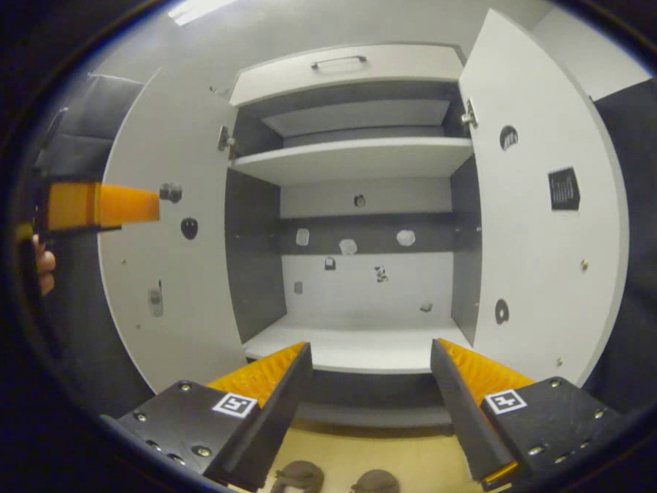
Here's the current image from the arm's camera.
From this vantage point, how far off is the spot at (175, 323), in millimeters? 295
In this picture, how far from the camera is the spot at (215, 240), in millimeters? 408
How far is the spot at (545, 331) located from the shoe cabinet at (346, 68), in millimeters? 561
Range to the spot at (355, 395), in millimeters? 484
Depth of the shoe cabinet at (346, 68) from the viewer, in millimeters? 345
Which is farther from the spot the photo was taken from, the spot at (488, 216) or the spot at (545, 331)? spot at (488, 216)
